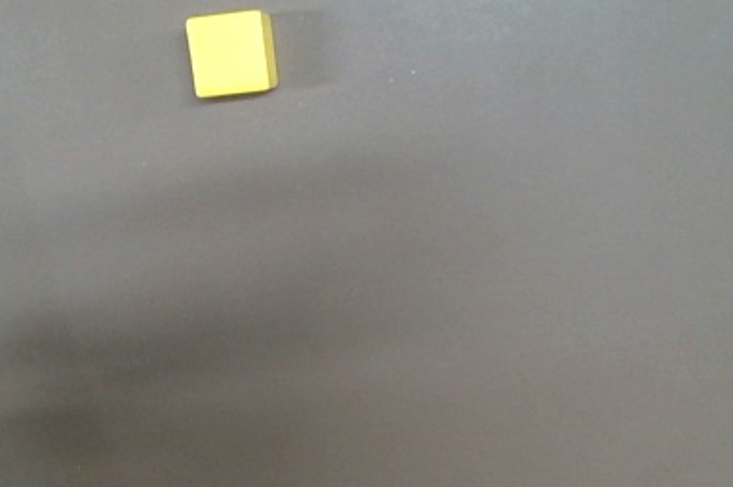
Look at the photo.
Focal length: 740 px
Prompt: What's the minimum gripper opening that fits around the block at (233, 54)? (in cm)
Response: 5.4 centimetres

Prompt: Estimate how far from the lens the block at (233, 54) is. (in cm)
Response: 48.4 centimetres

